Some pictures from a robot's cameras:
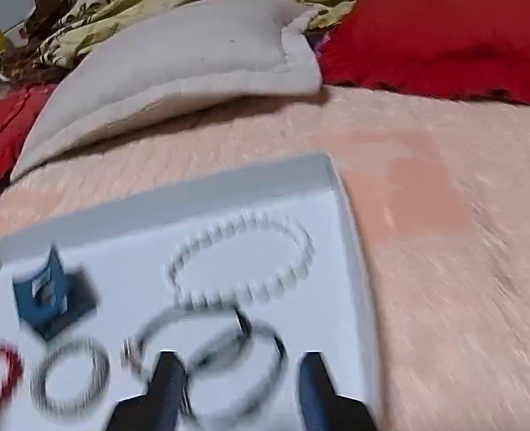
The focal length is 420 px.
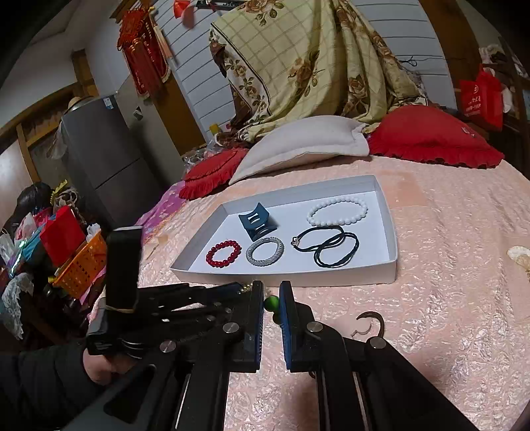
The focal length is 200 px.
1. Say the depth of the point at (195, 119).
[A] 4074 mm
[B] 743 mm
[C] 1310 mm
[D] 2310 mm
[C]
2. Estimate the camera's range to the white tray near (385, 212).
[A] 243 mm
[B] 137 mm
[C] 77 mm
[A]
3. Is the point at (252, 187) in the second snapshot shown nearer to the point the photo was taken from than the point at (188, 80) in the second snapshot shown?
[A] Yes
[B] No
[A]
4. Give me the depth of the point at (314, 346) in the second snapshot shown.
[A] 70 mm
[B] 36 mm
[A]
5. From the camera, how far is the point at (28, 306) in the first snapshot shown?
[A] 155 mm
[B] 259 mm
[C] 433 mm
[B]
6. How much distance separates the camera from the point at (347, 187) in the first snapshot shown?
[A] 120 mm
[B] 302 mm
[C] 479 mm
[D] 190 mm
[B]
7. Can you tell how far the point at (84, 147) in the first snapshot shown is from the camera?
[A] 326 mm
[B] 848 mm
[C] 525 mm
[C]
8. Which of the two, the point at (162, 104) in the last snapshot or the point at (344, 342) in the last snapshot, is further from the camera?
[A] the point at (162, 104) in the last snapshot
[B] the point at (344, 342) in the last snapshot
[A]
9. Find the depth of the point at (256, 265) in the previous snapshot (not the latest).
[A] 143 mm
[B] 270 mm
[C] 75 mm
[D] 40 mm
[B]
